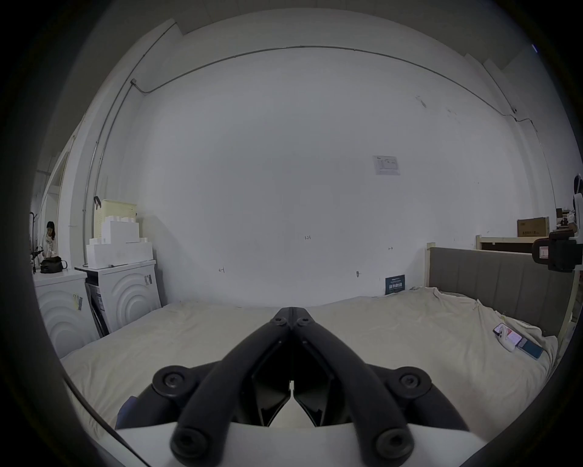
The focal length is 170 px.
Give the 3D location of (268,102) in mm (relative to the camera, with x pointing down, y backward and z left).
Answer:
(-1143, -1205, 207)

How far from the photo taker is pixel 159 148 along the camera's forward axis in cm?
125.7

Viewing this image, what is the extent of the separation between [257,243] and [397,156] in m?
1.302

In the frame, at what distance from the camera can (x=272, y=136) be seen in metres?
1.195

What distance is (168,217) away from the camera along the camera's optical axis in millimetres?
1230

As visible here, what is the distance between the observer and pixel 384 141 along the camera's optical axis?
1.146 m

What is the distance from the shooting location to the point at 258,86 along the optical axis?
1.216m

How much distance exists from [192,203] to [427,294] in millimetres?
1857

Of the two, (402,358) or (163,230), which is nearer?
(402,358)

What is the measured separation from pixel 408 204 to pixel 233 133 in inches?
59.89

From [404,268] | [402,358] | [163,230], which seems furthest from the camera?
[163,230]

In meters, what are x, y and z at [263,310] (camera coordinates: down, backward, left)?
(0.501, -1.044, 0.188)

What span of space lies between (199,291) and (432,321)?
1.540 meters

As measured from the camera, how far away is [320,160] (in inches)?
46.18

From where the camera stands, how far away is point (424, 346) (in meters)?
0.437

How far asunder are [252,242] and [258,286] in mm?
314

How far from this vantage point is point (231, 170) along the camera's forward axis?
1.206m

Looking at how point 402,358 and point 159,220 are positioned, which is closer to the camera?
point 402,358

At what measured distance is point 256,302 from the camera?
1170 millimetres

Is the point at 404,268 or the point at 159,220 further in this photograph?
the point at 159,220

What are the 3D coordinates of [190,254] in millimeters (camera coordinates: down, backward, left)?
(162, -1209, 803)

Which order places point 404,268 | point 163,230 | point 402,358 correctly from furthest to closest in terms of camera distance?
1. point 163,230
2. point 404,268
3. point 402,358

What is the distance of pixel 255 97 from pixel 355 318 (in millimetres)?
1860
